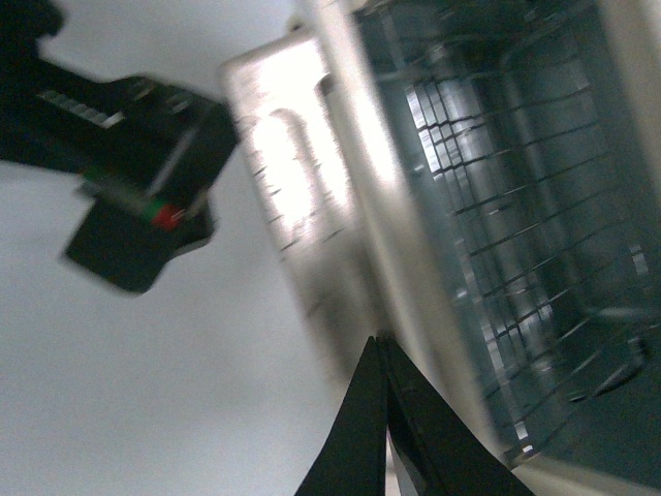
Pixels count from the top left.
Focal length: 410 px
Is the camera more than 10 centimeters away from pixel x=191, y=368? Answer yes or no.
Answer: Yes.
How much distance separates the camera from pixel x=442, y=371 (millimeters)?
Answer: The depth is 103 millimeters.
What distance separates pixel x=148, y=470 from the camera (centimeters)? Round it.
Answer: I'd estimate 22 centimeters.
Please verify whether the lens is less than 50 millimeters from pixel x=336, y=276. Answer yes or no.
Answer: No.
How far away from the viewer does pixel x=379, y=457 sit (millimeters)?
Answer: Roughly 64 millimeters from the viewpoint.
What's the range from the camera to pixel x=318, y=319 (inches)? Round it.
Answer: Roughly 4 inches.
